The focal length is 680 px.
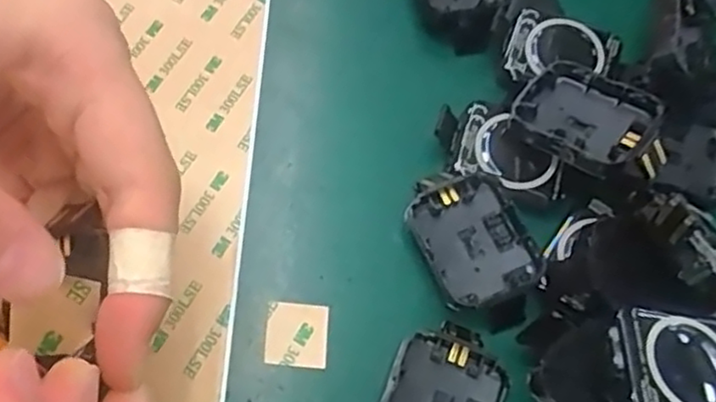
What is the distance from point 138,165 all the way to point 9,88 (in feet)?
0.15

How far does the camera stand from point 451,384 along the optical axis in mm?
212

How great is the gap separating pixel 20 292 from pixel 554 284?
16.2cm

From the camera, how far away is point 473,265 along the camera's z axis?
8.95 inches

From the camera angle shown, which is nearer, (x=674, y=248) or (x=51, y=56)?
(x=51, y=56)

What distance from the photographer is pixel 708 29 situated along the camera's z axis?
0.28 meters

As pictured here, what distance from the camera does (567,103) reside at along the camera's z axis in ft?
0.82

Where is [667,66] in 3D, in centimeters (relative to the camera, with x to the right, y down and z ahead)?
(10.3, -4.6, 25.3)

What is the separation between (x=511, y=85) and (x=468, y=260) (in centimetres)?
7.1

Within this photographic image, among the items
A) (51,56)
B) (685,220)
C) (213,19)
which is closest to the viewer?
(51,56)

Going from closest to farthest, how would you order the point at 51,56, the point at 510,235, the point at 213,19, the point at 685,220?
the point at 51,56
the point at 685,220
the point at 510,235
the point at 213,19

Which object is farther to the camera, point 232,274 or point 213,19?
point 213,19

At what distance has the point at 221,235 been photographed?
0.23m

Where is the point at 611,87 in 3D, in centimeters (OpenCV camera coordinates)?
(8.1, -3.7, 24.2)

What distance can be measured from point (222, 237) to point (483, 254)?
0.09m

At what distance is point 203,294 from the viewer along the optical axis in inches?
8.54

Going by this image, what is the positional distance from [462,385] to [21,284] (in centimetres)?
13.5

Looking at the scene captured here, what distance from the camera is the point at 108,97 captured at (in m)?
0.14

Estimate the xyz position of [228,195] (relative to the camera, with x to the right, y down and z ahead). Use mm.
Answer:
(-46, -2, 232)

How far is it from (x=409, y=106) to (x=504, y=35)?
0.04 metres

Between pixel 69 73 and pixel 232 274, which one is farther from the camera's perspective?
pixel 232 274

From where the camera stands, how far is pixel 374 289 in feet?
0.77

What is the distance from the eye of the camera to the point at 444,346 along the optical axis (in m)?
0.21
